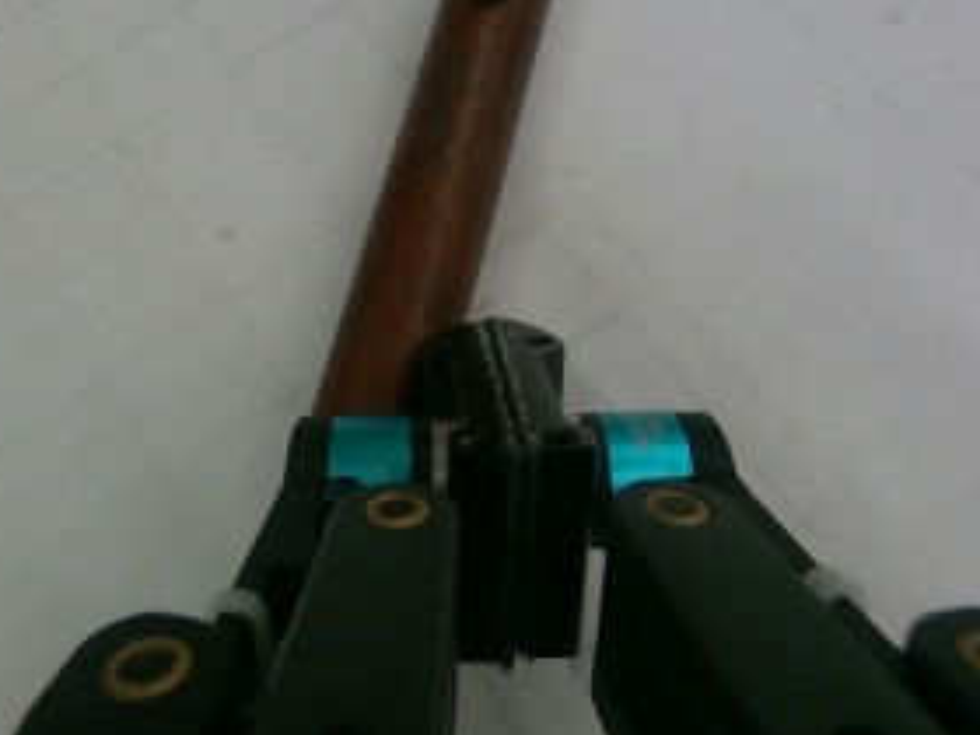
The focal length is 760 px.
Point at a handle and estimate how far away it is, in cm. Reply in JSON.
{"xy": [439, 187], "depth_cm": 9.2}
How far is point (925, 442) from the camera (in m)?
0.10
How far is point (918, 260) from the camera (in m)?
0.11
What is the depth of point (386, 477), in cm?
8.0
